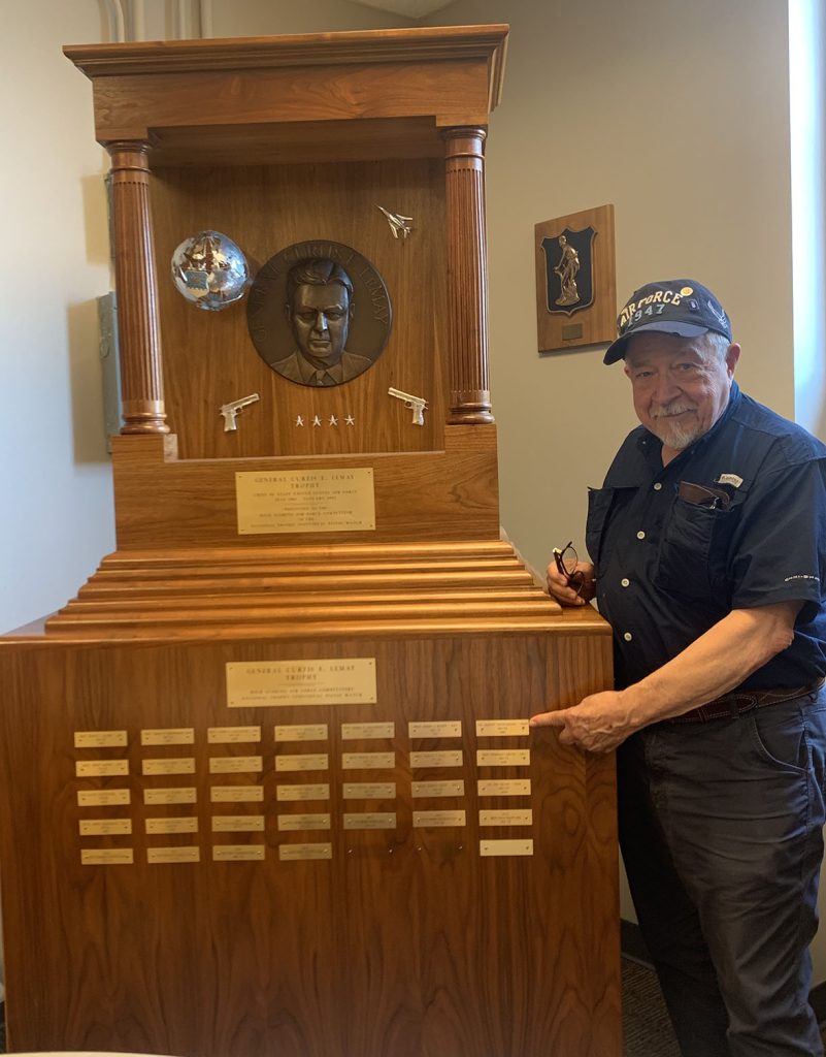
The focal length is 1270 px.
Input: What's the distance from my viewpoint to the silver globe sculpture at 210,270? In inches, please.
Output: 89.0
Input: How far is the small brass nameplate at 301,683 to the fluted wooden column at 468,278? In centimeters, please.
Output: 73.5
